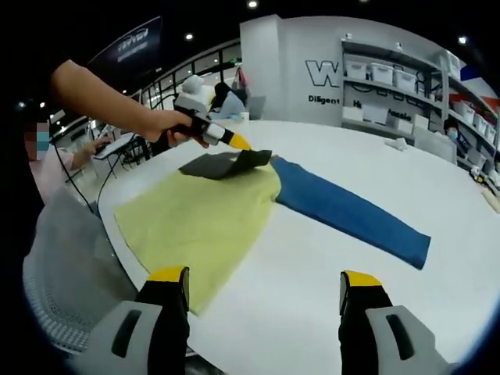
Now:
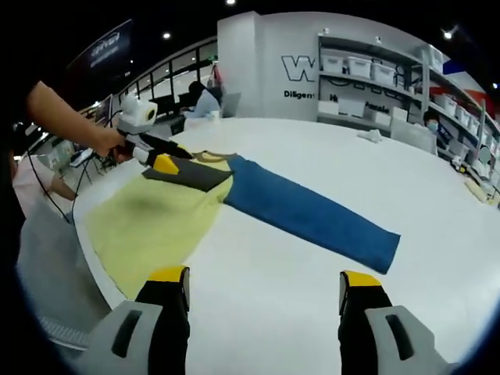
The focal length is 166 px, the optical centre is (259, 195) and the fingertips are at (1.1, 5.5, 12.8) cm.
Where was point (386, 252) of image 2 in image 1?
[420, 251]
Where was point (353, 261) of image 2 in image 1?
[397, 258]
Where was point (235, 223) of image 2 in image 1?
[291, 222]
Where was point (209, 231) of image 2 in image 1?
[264, 229]
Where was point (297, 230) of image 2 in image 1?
[349, 230]
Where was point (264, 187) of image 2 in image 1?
[313, 189]
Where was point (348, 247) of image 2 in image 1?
[392, 246]
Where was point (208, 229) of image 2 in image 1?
[263, 227]
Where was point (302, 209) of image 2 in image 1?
[350, 211]
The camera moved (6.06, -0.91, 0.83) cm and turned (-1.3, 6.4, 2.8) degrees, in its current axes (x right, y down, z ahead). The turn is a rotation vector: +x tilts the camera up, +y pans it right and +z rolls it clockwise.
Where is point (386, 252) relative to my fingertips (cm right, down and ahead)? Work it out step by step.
In image 1: (420, 251)
Lens distortion: too large to triangulate
Depth ~ 18.1 cm
Right of the camera ~ 18.9 cm
Down from the camera ~ 8.4 cm
From the fingertips = (right, down, depth) - fingertips = (18.9, 8.4, 18.1) - (1.1, 5.5, 12.8) = (17.8, 2.9, 5.3) cm
Would closing now pinch that exact spot? no
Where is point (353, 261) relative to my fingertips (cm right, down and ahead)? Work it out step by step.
In image 1: (397, 258)
Lens distortion: too large to triangulate
Depth ~ 18.3 cm
Right of the camera ~ 12.6 cm
Down from the camera ~ 8.8 cm
From the fingertips = (right, down, depth) - fingertips = (12.6, 8.8, 18.3) - (1.1, 5.5, 12.8) = (11.5, 3.3, 5.5) cm
Would closing now pinch that exact spot? no
